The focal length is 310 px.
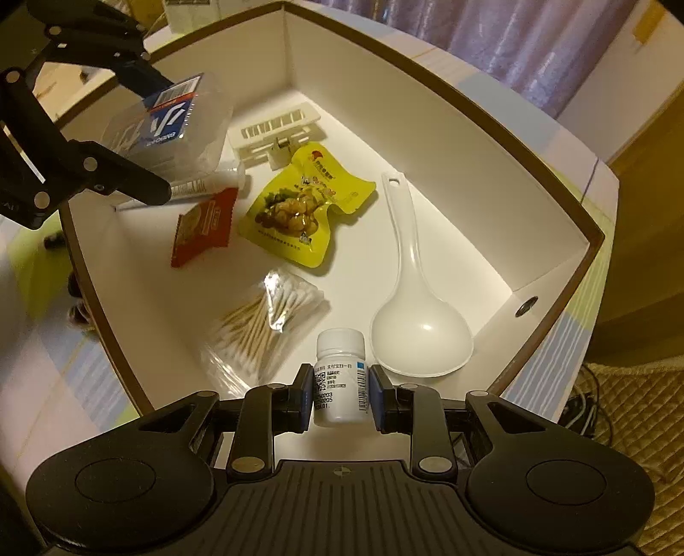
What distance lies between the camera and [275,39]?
0.246m

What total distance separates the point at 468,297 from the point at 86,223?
29.6cm

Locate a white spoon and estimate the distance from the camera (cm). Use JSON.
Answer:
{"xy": [410, 295], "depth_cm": 23.5}

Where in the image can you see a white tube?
(205, 184)

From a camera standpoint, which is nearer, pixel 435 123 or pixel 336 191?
pixel 435 123

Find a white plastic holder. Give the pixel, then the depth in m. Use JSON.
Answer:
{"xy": [273, 133], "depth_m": 0.254}

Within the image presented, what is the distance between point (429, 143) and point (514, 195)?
7.8 cm

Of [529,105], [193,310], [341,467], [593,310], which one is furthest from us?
[529,105]

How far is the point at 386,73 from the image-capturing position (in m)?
0.198

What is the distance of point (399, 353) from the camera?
214 mm

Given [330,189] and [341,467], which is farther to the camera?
[330,189]

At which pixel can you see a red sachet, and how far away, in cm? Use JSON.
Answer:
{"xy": [203, 227], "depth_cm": 22.2}

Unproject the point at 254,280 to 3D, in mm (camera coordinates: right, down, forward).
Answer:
(-68, -12, 243)

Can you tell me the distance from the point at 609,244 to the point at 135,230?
52.1cm

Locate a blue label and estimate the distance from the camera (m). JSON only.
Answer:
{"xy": [166, 124], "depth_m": 0.114}

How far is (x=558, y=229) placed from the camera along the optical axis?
0.171m

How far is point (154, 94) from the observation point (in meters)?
0.126

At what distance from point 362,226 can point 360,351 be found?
0.149m

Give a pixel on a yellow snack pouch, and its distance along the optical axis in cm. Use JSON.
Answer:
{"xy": [299, 205], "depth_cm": 24.6}

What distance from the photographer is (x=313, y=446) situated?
21.0 cm

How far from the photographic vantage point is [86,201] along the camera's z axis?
0.181 m

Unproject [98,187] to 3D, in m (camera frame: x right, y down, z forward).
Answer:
(-0.105, -0.047, 0.103)

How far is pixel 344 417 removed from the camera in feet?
0.404
